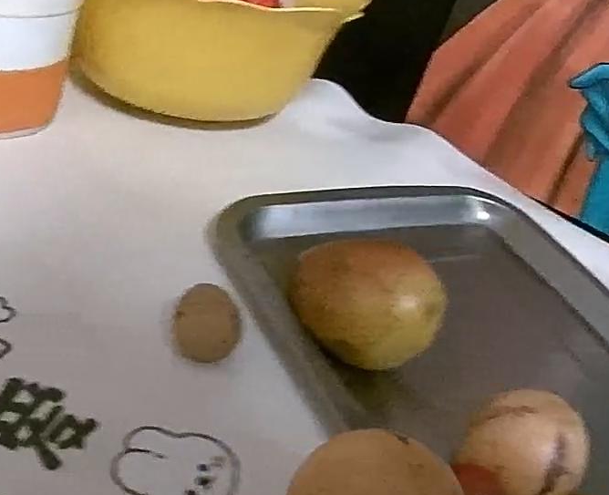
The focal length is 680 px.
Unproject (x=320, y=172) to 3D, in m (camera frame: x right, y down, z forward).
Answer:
(0.010, -0.049, 0.437)

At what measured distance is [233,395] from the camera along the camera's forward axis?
0.244 metres

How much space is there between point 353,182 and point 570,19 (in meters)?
0.427

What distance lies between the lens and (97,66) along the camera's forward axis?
16.14 inches

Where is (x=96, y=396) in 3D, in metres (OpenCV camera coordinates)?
(-0.073, 0.049, 0.223)

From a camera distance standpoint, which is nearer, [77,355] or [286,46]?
[77,355]

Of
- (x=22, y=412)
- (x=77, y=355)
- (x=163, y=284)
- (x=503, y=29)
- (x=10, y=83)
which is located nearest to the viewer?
(x=22, y=412)

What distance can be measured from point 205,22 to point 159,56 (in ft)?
0.130

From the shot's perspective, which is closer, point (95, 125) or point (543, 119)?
point (95, 125)

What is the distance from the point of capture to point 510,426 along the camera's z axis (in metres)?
0.214

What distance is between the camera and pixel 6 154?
34.4cm

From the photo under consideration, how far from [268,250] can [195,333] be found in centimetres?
9.7

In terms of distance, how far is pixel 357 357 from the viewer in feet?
0.842

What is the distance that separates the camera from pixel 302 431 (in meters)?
0.237

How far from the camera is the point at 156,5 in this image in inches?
14.20

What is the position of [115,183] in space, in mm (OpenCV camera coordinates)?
(-100, -36, 350)

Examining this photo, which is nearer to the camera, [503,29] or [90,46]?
[90,46]

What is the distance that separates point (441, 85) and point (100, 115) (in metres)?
0.468

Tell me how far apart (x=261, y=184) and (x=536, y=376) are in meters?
0.192

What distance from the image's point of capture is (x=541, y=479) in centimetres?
20.6

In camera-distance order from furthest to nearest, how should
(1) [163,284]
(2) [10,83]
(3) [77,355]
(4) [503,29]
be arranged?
1. (4) [503,29]
2. (2) [10,83]
3. (1) [163,284]
4. (3) [77,355]

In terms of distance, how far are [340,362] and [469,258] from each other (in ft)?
0.444

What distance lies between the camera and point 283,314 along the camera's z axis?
0.276 metres
